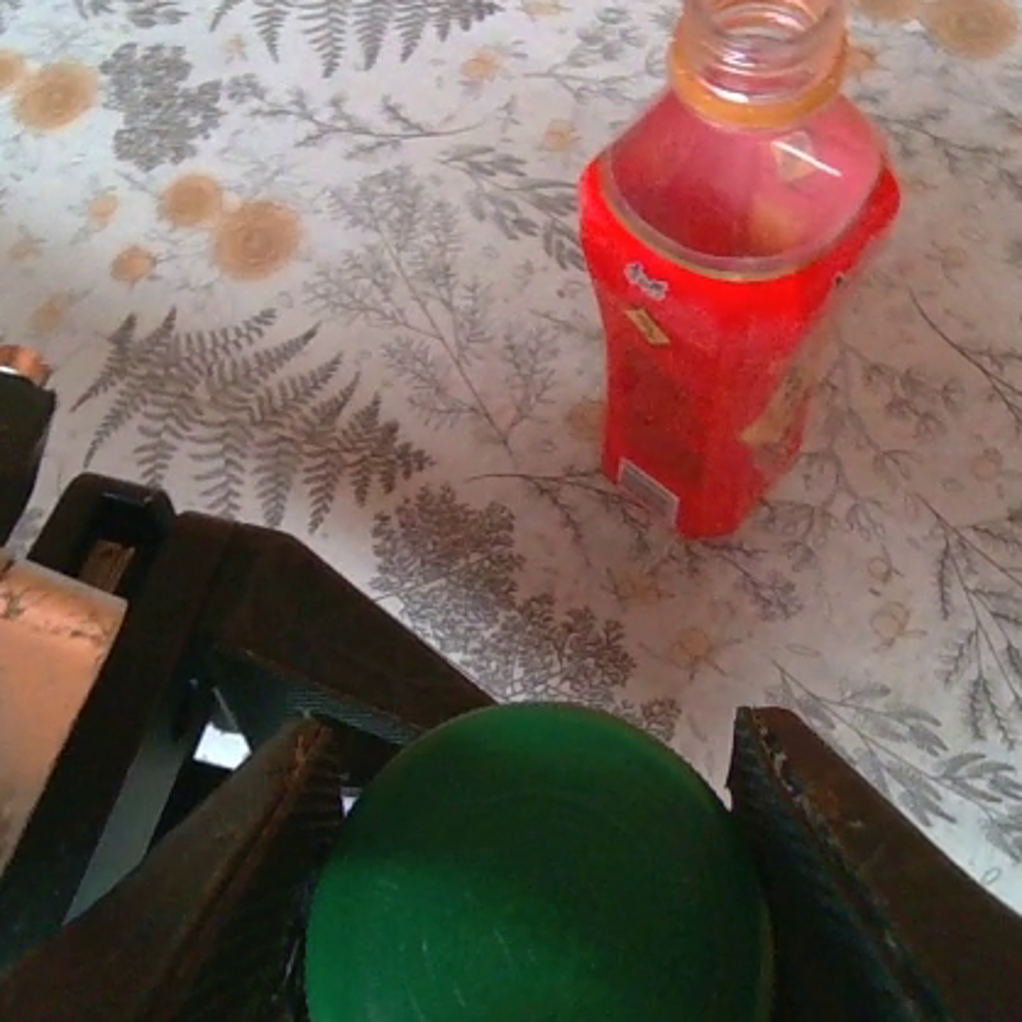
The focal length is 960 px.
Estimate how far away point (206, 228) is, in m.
0.426
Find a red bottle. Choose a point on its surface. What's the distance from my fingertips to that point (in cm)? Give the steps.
Where the fingertips would meet: pixel (532, 763), depth ~ 9.6 cm
Red bottle: pixel (734, 289), depth ~ 19.1 cm
Ahead = object depth - fingertip depth = 19.1 - 9.6 = 9.5 cm
Right of the fingertips ~ 4.3 cm
Down from the fingertips ~ -6.3 cm
Distance = sqrt(ahead**2 + right**2 + down**2) = sqrt(9.5**2 + 4.3**2 + (-6.3)**2) = 12.2 cm
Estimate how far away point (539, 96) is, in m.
0.430
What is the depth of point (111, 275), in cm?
42.2
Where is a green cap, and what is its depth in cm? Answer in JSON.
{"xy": [546, 876], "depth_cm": 8.0}
